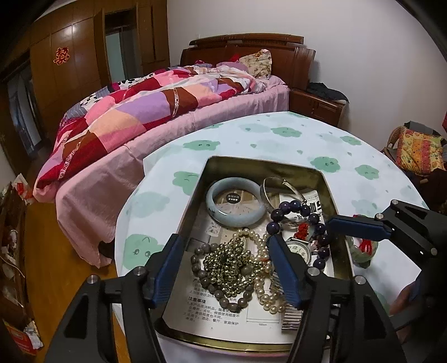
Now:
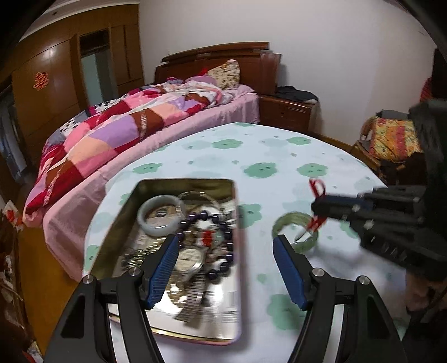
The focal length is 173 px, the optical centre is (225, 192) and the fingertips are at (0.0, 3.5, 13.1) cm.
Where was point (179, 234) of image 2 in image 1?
[272, 226]
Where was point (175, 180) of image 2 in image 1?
[254, 161]
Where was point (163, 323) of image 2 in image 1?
[256, 334]
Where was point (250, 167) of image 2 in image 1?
[316, 160]
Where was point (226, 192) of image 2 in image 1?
[302, 182]
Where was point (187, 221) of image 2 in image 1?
[280, 212]
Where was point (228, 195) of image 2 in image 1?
[306, 185]
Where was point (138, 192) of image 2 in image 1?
[207, 170]
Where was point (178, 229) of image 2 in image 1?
[261, 219]
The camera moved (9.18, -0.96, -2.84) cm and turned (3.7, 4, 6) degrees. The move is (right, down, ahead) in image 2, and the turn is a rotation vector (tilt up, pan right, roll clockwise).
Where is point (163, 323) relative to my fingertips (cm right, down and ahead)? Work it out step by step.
In image 1: (256, 334)
Lens distortion: too large to triangulate
Depth ≈ 12.4 cm
Right of the camera ≈ -6.0 cm
Down from the camera ≈ 12.8 cm
Offset = (right, down, depth) − fingertips = (-6.0, 12.8, 12.4) − (0.0, 3.5, 13.1) = (-6.0, 9.3, -0.7) cm
Between the fingers? no
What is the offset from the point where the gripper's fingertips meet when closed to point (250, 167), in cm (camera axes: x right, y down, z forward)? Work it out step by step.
In image 1: (316, 160)
Lens distortion: too large to triangulate
Depth ≈ 32.3 cm
Right of the camera = (x − centre x) × depth ÷ focal length = (250 − 225) × 32.3 ÷ 173 = 4.7 cm
Down from the camera = (y − centre y) × depth ÷ focal length = (167 − 192) × 32.3 ÷ 173 = -4.7 cm
Offset = (right, down, depth) − fingertips = (4.7, -4.7, 32.3) − (0.0, 3.5, 13.1) = (4.7, -8.2, 19.2) cm
Between the fingers? no
